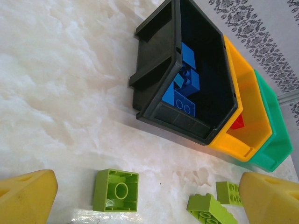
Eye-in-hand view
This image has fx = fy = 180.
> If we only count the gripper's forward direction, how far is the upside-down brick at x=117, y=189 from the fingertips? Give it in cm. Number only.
4.3
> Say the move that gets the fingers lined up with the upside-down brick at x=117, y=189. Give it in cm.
left: 2.6, down: 5.6
